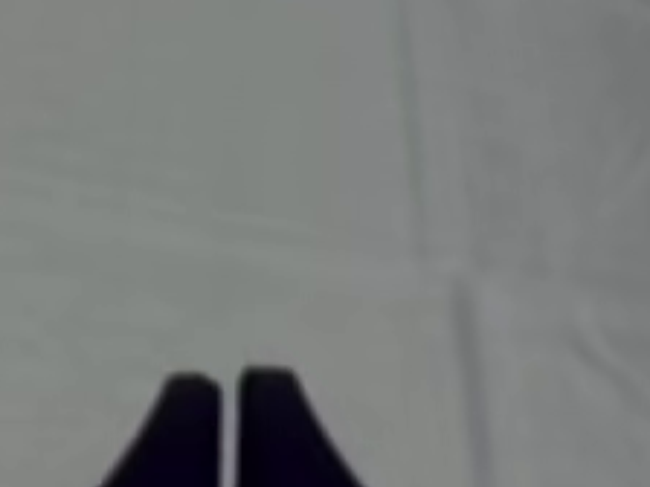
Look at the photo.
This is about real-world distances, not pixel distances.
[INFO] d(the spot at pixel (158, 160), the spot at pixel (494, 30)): 16.4 cm.
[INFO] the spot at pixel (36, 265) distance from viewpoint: 31.9 cm.
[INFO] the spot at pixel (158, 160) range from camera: 35.8 cm.
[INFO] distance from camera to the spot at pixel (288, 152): 37.6 cm.
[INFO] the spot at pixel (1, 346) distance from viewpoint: 29.8 cm.
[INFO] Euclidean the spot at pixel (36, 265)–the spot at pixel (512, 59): 21.4 cm.
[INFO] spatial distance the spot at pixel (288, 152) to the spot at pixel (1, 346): 12.3 cm.
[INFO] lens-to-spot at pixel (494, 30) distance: 44.9 cm.
